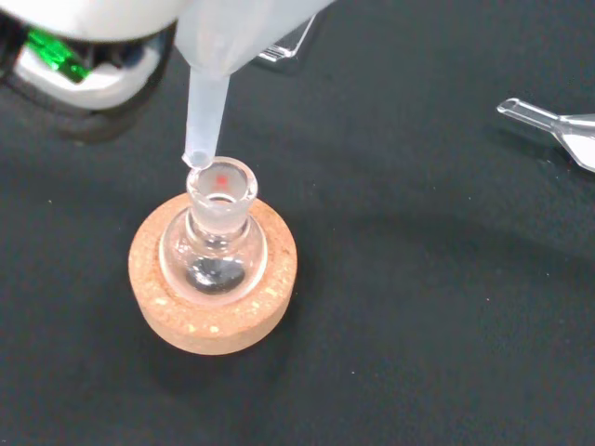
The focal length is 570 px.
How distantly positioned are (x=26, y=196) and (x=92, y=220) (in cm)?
3.8

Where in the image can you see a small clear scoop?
(558, 126)

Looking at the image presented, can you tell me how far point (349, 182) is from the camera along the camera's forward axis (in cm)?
33.4

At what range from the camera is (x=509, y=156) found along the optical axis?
357 mm

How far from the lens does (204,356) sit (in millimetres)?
275

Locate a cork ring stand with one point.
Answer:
(215, 295)

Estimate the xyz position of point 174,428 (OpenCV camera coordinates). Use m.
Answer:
(-0.056, 0.092, 0.257)

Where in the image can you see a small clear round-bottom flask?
[217, 235]

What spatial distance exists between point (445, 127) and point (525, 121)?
0.052m

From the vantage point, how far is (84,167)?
31.8 cm

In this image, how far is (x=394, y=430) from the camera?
26.8 centimetres

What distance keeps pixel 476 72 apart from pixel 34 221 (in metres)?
0.292

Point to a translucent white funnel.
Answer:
[211, 85]

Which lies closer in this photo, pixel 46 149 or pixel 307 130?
pixel 46 149

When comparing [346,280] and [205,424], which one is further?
[346,280]

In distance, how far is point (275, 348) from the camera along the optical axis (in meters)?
0.280

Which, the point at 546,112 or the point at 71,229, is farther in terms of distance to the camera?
the point at 546,112

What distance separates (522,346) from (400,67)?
0.197m

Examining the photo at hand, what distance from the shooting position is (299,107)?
35.7 centimetres

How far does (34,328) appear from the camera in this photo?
0.891 feet

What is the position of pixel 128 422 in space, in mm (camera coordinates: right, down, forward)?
(-77, 89, 256)
